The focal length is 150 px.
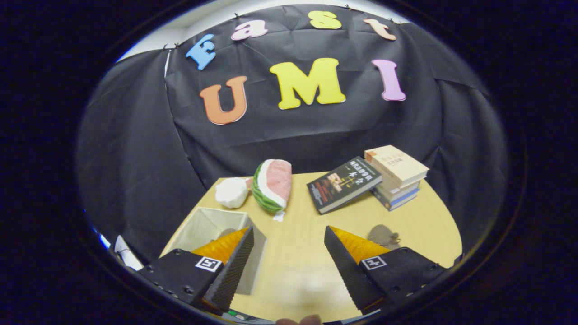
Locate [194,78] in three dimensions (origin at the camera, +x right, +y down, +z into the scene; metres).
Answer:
(-0.675, -0.685, 0.624)

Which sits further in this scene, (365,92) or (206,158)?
(206,158)

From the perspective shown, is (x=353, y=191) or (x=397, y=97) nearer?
(x=353, y=191)

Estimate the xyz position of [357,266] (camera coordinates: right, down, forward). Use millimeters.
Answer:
(43, 77, 65)

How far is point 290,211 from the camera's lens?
1.741 ft

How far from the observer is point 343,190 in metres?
0.48

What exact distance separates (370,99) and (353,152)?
353mm

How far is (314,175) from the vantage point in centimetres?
74.6

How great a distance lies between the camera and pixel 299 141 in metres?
0.78

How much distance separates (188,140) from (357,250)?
112.8 centimetres

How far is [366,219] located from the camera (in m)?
0.42

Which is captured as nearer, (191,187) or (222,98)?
(222,98)

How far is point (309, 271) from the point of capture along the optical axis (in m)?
0.28

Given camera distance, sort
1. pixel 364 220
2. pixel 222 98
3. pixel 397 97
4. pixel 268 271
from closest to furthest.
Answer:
1. pixel 268 271
2. pixel 364 220
3. pixel 397 97
4. pixel 222 98

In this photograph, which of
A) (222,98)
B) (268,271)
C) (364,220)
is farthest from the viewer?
(222,98)

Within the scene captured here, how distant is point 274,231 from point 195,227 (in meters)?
0.27

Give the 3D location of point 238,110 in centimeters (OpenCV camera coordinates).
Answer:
(-31.0, -35.4, 73.2)

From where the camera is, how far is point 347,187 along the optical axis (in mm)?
483

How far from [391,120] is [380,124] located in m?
0.09

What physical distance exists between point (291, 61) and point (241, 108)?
414 mm

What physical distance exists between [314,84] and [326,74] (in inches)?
3.78

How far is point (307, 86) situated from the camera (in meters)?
0.64

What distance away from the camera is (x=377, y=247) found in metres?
0.08
